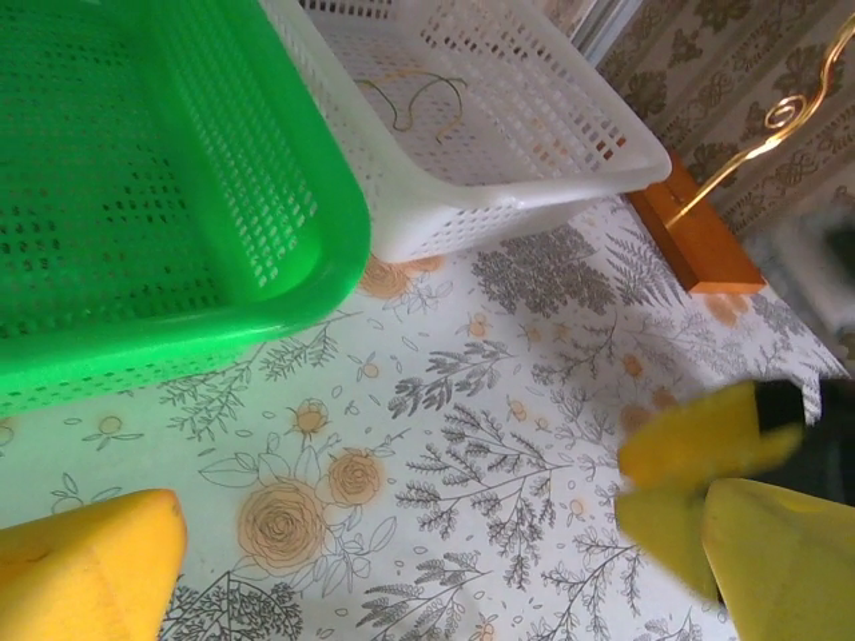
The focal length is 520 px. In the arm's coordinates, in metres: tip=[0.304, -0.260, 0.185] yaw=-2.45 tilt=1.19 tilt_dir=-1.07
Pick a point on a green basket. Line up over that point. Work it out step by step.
Green basket: pixel (185, 214)
Going straight down, the gripper lands: below the image
Offset right in the image ≈ -0.092 m
Offset up in the image ≈ 0.210 m
Image right, in the arm's axes = (cos(yaw), sin(yaw)) = (cos(-2.45), sin(-2.45)) = (-0.770, -0.638)
Image up, in the arm's axes = (-sin(yaw), cos(yaw)) = (0.638, -0.770)
Move = offset right × image right + offset up × image up = -0.092 × (-0.770, -0.638) + 0.210 × (0.638, -0.770) = (0.205, -0.103) m
New position = tip + move = (0.304, -0.260) + (0.205, -0.103) = (0.509, -0.363) m
Length of the move = √(0.205² + (-0.103)²) = 0.229 m
Lined up already (within 0.02 m)? 0.229 ≥ 0.02, so no
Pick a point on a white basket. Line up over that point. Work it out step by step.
White basket: pixel (544, 134)
Going straight down, the gripper lands: below the image
Offset right in the image ≈ 0.157 m
Offset up in the image ≈ 0.392 m
Image right, in the arm's axes = (cos(yaw), sin(yaw)) = (cos(-2.45), sin(-2.45)) = (-0.770, -0.638)
Image up, in the arm's axes = (-sin(yaw), cos(yaw)) = (0.638, -0.770)
Move = offset right × image right + offset up × image up = 0.157 × (-0.770, -0.638) + 0.392 × (0.638, -0.770) = (0.129, -0.402) m
New position = tip + move = (0.304, -0.260) + (0.129, -0.402) = (0.433, -0.662) m
Length of the move = √(0.129² + (-0.402)²) = 0.422 m
Lined up already (within 0.02 m)? 0.422 ≥ 0.02, so no
